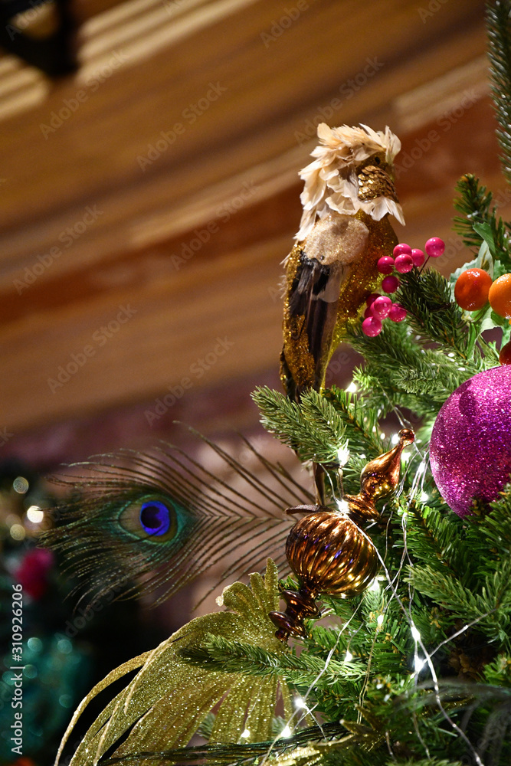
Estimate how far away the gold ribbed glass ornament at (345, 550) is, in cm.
110.1
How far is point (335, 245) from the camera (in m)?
1.191
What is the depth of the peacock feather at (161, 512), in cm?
121.0
